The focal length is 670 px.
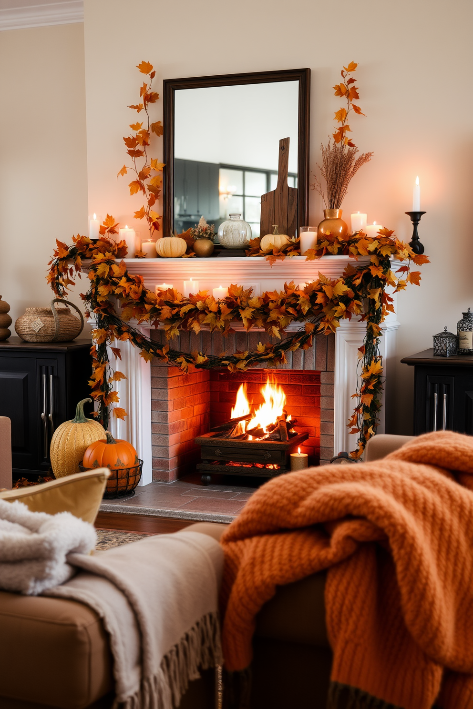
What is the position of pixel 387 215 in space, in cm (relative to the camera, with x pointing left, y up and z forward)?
(-79, 72, 348)

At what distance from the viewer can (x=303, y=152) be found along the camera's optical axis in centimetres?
351

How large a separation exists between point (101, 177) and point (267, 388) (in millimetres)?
1573

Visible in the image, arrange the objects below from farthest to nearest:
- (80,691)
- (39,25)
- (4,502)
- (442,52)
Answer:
(39,25), (442,52), (4,502), (80,691)

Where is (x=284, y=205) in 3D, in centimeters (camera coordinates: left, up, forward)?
(-25, 79, 354)

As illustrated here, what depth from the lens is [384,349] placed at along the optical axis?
3348 mm

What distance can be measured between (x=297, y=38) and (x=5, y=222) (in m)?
2.30

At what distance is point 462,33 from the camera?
329 cm

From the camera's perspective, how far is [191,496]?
3566 millimetres

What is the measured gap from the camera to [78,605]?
36.6 inches

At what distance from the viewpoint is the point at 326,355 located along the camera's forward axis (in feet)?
11.5

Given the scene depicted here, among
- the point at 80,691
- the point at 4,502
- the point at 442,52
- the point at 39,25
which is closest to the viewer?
the point at 80,691

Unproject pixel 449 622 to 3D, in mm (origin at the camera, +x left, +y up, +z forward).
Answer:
(-337, -424, 1061)

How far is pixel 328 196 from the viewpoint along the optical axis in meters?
3.50

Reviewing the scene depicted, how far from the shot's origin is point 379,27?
11.1 ft

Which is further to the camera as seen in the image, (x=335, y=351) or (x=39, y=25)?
(x=39, y=25)

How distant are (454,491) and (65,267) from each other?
2940mm

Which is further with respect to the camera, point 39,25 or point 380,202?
point 39,25

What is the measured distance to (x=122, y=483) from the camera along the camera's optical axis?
137 inches

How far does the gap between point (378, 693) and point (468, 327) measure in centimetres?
241

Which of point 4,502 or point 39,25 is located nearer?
point 4,502

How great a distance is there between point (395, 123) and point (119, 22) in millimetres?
1666

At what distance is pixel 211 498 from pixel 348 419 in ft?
2.72
